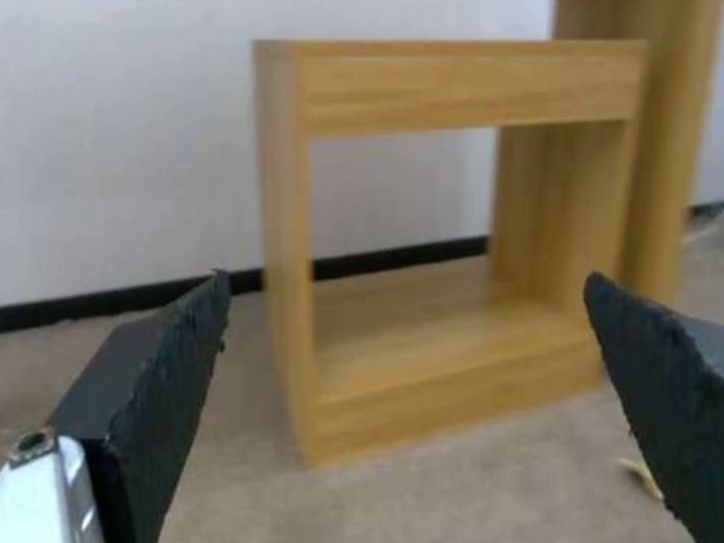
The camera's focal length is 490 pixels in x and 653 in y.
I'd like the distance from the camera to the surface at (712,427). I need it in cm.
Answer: Close to 8.8 cm.
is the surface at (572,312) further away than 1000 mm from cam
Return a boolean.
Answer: false
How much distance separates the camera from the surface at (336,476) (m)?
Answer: It's about 0.710 m away.
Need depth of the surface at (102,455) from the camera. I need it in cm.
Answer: The depth is 7.9 cm.
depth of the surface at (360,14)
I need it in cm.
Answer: The camera is 115.6 cm from the surface at (360,14).
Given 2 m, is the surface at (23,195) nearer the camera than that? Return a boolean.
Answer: true
